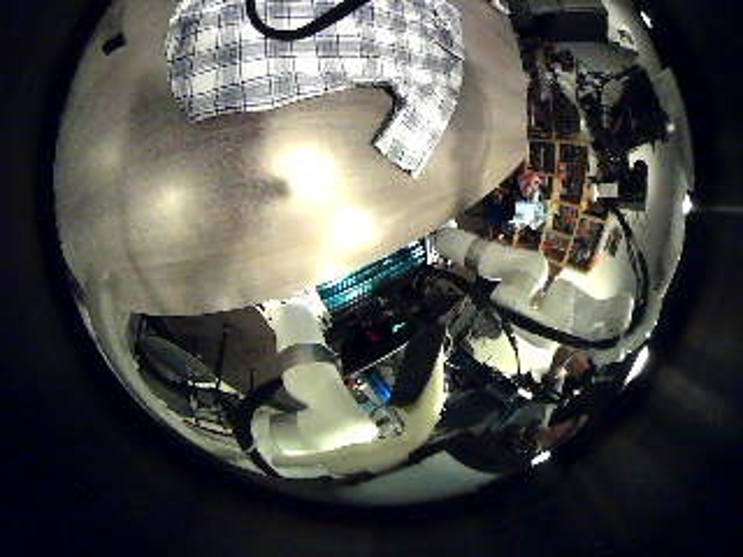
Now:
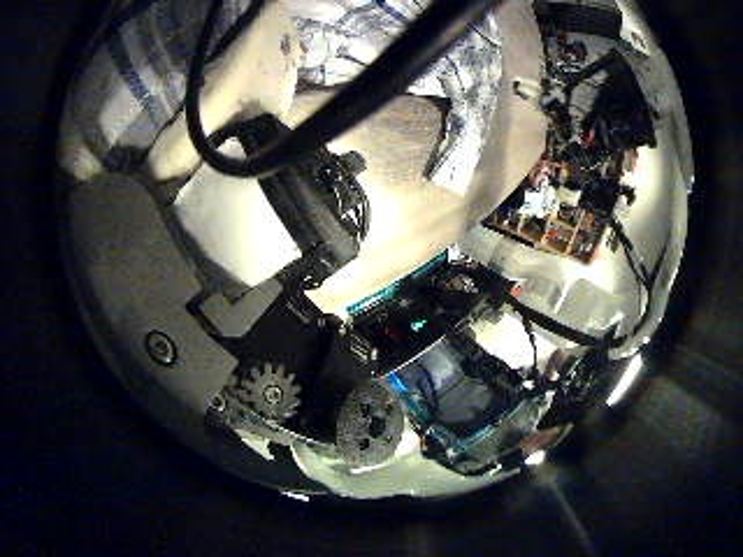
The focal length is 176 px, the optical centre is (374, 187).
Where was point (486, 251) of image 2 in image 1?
[462, 250]
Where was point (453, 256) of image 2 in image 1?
[433, 258]
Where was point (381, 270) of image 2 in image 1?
[345, 251]
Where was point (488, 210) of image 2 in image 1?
[462, 205]
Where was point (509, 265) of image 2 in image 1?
[486, 262]
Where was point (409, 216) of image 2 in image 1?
[368, 201]
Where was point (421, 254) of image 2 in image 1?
[385, 241]
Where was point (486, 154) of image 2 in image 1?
[449, 151]
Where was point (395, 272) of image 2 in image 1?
[360, 256]
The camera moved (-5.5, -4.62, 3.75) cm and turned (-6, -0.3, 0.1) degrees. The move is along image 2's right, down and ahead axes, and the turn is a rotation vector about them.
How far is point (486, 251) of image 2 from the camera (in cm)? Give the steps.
Match in image 1: (462, 250)
Lens distortion: too large to triangulate
Depth ≈ 38.2 cm
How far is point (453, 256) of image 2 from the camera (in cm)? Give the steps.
Match in image 1: (433, 258)
Lens distortion: too large to triangulate
Depth ≈ 48.9 cm
